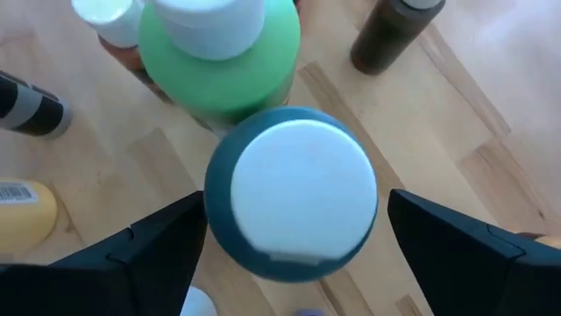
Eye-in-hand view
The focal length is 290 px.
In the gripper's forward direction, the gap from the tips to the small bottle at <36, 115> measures 8.6 cm.
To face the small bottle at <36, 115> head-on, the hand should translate 16.9 cm left and 1.5 cm up.
